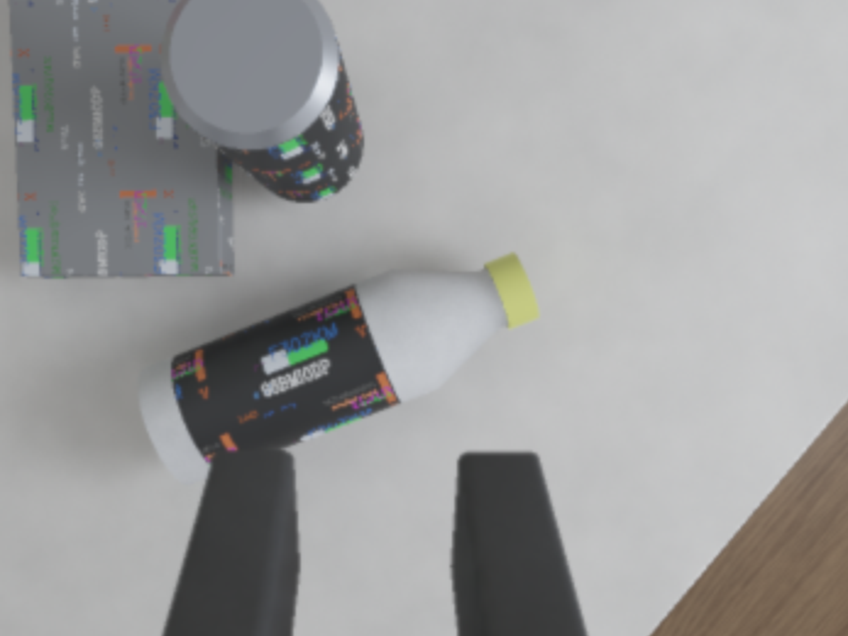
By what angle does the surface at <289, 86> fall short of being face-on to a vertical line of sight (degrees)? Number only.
0

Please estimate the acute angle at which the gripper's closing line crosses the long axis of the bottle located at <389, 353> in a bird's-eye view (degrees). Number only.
22

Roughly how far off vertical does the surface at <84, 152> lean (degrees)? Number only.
90

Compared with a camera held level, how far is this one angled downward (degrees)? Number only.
89

